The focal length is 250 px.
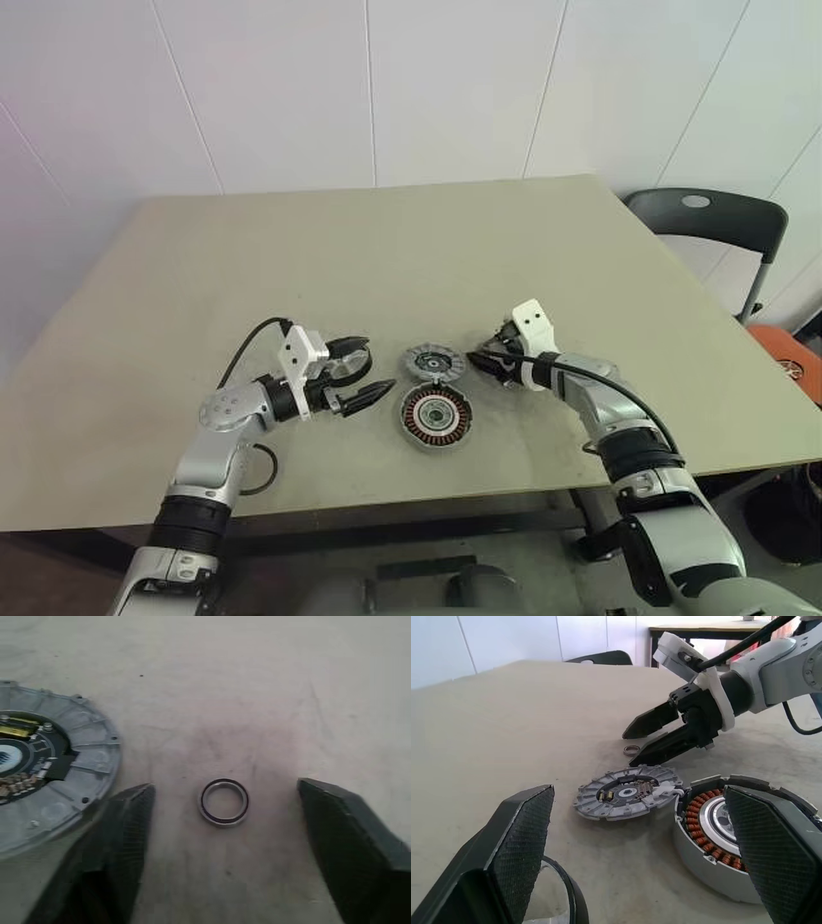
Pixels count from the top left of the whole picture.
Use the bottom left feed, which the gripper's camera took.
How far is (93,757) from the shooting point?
10.0 centimetres

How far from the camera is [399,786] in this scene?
0.107 metres

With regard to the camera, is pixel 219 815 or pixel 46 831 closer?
pixel 46 831

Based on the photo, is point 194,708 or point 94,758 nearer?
point 94,758

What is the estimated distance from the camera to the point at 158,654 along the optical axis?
15.3 centimetres

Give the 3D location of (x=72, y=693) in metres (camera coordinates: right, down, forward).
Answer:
(-0.070, -0.041, 0.133)

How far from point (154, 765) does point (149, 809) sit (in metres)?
0.021

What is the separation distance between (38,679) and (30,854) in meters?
0.102

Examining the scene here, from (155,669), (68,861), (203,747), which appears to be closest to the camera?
(68,861)

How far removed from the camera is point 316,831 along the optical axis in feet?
0.288

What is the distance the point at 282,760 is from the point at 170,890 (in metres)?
0.072

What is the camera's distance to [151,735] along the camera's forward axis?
120 millimetres

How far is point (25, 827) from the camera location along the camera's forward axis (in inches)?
3.00

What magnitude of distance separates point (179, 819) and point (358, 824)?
5.9 cm

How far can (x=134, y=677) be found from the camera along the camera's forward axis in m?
0.142

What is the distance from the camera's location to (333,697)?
0.136 metres

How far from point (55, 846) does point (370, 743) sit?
0.142 m

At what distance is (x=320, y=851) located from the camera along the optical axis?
83 mm

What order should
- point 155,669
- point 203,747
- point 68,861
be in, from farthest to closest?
point 155,669 > point 203,747 > point 68,861

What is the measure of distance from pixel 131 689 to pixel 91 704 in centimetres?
2.6

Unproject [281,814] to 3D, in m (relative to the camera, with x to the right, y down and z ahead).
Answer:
(0.031, 0.018, 0.099)

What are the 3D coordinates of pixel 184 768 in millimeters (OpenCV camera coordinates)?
(-8, -1, 111)
